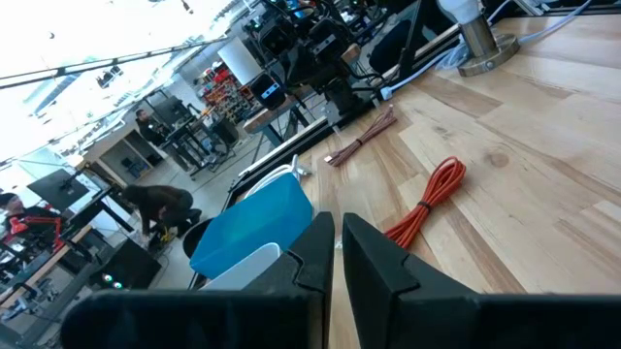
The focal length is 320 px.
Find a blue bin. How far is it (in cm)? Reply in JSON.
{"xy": [257, 214], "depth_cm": 55.5}
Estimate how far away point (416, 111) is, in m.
0.572
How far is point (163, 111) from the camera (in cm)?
493.5
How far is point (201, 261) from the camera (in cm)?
45.8
